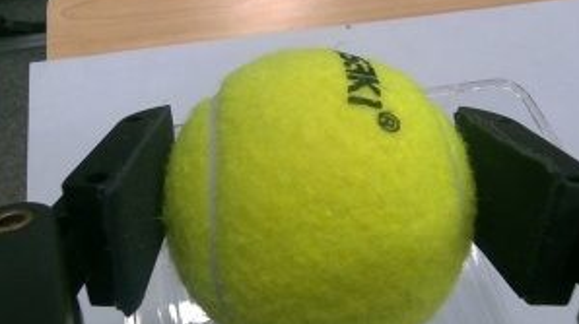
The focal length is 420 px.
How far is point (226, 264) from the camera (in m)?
0.081
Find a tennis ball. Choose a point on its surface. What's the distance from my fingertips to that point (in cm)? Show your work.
Where the fingertips would meet: pixel (304, 154), depth ≈ 10.8 cm
Tennis ball: pixel (317, 212), depth ≈ 7.5 cm
Ahead = object depth - fingertip depth = 7.5 - 10.8 = -3.3 cm
Right of the fingertips ≈ 0.1 cm
Down from the fingertips ≈ 1.2 cm
Total distance = √(ahead² + right² + down²) = √((-3.3)² + 0.1² + 1.2²) = 3.5 cm
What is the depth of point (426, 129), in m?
0.086
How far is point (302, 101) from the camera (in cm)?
8.1
